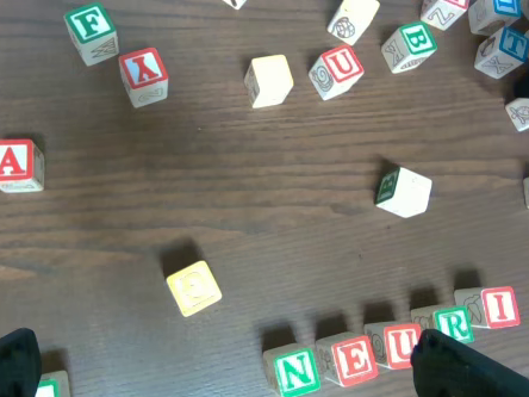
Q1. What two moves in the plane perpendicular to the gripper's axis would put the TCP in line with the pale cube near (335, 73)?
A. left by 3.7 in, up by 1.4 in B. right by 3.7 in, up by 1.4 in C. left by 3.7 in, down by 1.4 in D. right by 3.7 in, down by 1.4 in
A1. B.

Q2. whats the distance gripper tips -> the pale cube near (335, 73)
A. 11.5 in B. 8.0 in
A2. A.

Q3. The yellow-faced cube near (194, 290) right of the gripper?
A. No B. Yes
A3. A.

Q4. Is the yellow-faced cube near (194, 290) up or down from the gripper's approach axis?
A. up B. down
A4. B.

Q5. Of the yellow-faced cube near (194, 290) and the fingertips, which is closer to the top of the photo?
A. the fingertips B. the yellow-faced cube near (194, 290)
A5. B.

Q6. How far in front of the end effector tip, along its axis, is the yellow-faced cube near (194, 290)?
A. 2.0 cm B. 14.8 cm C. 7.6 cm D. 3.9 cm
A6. B.

